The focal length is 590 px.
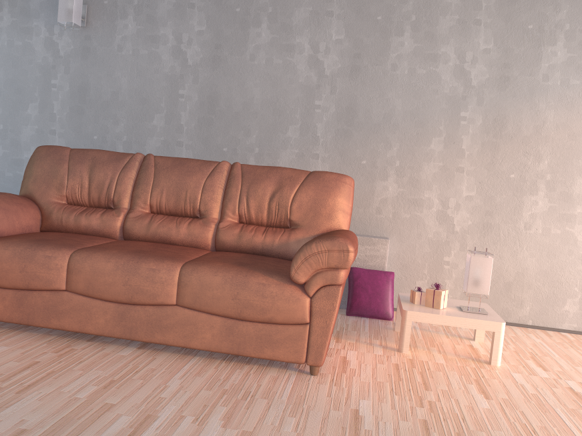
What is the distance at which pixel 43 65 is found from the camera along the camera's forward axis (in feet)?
15.3

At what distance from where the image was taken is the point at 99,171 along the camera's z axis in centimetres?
357

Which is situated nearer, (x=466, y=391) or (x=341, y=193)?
(x=466, y=391)

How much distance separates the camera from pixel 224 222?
134 inches

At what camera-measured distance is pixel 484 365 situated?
3199 millimetres

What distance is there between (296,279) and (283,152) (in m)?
1.91

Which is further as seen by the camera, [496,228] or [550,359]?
[496,228]

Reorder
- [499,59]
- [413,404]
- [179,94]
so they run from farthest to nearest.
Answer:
[179,94]
[499,59]
[413,404]

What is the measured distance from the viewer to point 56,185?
3581 mm

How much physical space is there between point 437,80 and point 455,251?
1.24 metres

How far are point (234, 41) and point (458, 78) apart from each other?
1665mm

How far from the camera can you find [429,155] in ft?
14.1

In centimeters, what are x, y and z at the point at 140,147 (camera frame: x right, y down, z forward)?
(-117, -55, 458)

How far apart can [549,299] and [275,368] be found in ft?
7.88

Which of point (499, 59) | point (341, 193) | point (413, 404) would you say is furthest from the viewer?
point (499, 59)

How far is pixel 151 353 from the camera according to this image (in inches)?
112

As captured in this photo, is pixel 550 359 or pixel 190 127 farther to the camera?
pixel 190 127

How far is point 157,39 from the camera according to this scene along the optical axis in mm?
4518

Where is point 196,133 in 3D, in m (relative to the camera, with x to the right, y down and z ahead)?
(-0.72, -0.65, 4.52)

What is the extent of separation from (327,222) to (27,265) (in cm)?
159

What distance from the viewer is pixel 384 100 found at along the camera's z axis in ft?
14.2

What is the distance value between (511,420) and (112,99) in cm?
360

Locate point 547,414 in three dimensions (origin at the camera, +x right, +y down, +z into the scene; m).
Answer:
(1.10, 0.84, 2.56)
